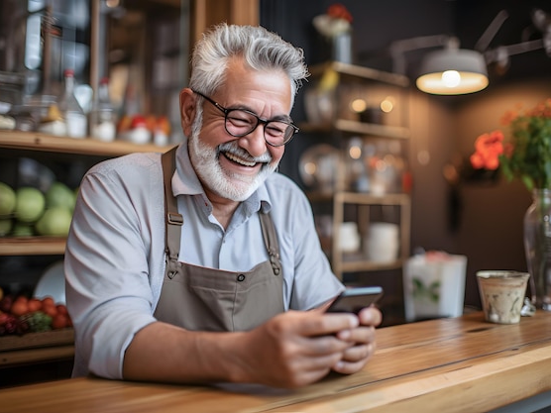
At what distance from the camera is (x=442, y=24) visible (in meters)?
5.02

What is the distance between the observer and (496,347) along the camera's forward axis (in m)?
1.35

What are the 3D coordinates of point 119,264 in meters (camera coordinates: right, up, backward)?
(-0.32, -0.12, -1.27)

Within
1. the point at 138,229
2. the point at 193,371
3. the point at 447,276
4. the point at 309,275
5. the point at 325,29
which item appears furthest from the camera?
the point at 325,29

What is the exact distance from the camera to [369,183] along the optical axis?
13.1 feet

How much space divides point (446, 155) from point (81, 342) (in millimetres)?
4238

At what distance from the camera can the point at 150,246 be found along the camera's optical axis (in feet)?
4.70

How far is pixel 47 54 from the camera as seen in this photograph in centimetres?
260

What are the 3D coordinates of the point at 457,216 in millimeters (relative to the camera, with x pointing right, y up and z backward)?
(1454, -79, -4906)

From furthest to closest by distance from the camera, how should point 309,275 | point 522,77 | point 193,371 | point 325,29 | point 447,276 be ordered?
point 522,77 → point 325,29 → point 447,276 → point 309,275 → point 193,371

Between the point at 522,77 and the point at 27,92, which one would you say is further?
the point at 522,77

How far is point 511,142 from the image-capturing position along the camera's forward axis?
6.66 feet

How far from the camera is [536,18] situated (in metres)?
4.21

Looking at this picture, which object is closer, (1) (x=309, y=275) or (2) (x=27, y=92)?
(1) (x=309, y=275)

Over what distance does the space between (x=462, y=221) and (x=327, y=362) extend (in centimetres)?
419

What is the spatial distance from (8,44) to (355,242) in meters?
2.32

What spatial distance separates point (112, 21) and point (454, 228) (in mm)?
3160

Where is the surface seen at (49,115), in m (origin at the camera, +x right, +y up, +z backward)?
(-0.91, 0.37, -2.46)

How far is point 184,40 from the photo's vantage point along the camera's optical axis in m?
2.96

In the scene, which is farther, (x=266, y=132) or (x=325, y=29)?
(x=325, y=29)

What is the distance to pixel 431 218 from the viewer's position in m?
4.83

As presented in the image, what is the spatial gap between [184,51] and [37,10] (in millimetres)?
685

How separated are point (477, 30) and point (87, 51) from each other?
11.2 ft
